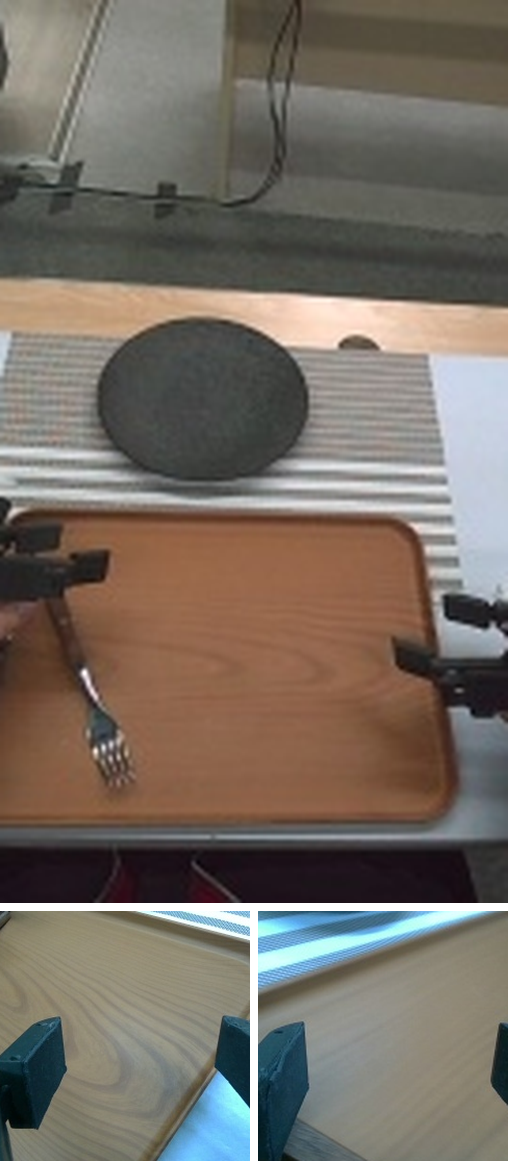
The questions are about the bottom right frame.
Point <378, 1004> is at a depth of 17.2 cm.
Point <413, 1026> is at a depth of 17.6 cm.
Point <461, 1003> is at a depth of 20.8 cm.
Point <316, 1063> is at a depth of 13.6 cm.
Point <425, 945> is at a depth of 21.7 cm.
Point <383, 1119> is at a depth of 13.8 cm.
